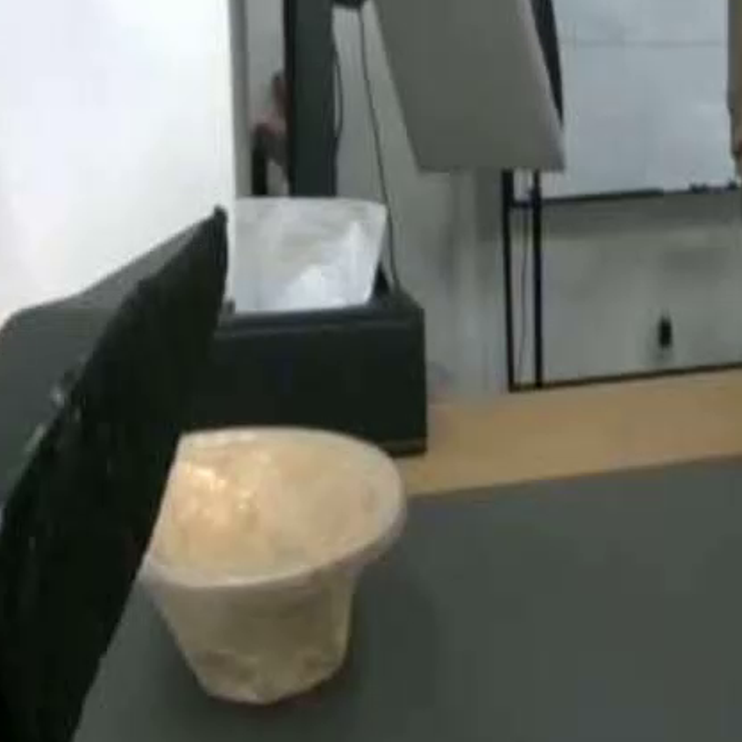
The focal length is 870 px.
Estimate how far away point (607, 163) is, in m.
3.06
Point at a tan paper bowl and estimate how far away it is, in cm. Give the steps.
Position in the image: (275, 518)
Opposite edges: (226, 697), (306, 433)
Size in the image = √((306 − 226)² + (697 − 433)²) = 276 px
Real size ≈ 14.7 cm
Depth = focal length × real size / size in the image = 870 × 14.7 / 276 = 46.3 cm
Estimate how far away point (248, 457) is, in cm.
53.3
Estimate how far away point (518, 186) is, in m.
2.94
